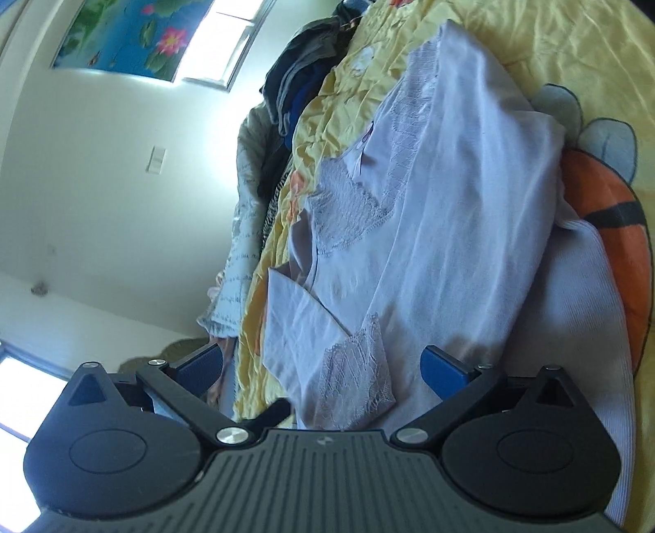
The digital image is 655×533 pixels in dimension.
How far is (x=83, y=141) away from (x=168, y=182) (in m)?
0.768

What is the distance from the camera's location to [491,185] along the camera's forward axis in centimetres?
13.2

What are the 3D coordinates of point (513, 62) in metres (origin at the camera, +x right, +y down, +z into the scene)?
(0.112, -0.123, 0.128)

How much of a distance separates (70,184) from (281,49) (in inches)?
68.46

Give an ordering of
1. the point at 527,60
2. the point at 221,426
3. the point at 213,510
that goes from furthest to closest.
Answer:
the point at 527,60
the point at 221,426
the point at 213,510

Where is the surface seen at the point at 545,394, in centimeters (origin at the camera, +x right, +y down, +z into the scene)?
(6.4, 3.7, 6.7)

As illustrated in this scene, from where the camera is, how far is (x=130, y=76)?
4.733 ft

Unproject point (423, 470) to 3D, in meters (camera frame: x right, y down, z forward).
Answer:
(0.018, 0.037, 0.045)

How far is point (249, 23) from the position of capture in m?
1.563

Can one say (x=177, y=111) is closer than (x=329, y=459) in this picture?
No

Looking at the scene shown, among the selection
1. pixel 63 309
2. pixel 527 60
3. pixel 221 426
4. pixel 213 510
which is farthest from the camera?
pixel 63 309

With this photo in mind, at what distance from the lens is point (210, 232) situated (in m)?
1.953

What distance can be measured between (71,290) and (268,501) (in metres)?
2.578

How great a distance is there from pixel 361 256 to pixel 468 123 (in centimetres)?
13.4

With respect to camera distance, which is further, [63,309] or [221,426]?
[63,309]

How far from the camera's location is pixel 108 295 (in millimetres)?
1843

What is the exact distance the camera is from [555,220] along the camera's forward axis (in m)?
0.095

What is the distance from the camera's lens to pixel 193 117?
169.3cm

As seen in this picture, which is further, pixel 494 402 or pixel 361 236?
pixel 361 236

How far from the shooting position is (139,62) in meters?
1.420

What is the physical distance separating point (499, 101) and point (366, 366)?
0.559 ft

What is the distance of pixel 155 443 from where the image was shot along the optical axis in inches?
1.84

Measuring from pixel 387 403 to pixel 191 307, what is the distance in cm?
217.3
